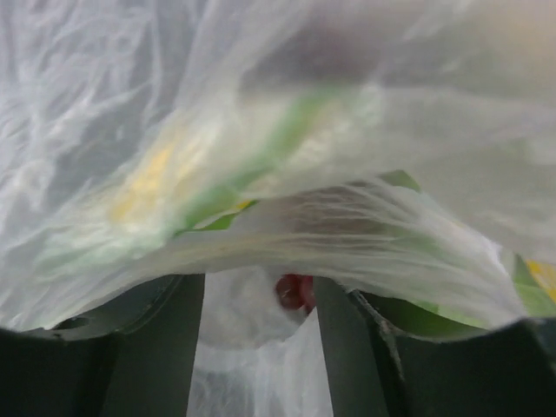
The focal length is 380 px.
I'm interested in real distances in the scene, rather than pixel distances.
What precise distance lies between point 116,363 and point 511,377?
5.3 centimetres

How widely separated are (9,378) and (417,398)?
0.055 m

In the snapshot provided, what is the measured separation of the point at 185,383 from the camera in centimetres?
10.7

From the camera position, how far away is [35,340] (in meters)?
0.042

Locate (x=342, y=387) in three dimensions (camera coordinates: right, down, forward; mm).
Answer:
(17, 46, 97)

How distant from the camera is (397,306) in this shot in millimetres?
87

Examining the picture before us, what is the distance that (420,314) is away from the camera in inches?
3.22

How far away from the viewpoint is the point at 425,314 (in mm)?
82

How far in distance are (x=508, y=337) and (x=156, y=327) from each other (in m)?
0.066

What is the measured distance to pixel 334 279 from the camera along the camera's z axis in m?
0.109

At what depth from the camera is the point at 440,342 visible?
45 mm

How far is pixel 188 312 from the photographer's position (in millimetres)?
111

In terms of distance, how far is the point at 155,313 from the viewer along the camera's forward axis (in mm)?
81

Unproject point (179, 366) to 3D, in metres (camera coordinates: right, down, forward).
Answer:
(-0.027, 0.043, 0.100)

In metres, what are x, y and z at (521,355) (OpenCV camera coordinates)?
(0.023, 0.014, 0.036)
